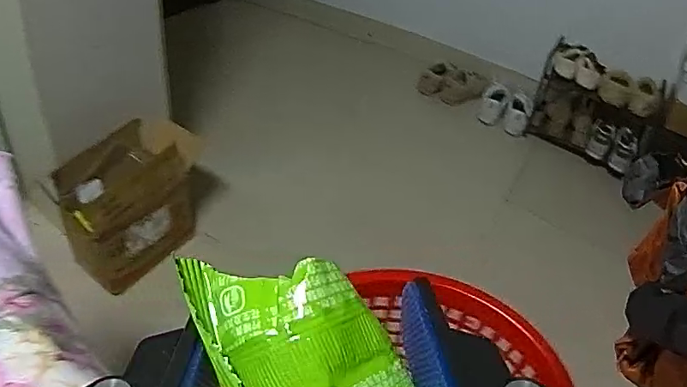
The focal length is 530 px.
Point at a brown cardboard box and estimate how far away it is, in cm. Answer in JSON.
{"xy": [129, 220], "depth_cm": 102.5}
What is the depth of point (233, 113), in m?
1.644
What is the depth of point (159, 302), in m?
1.072
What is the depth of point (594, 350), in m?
1.012
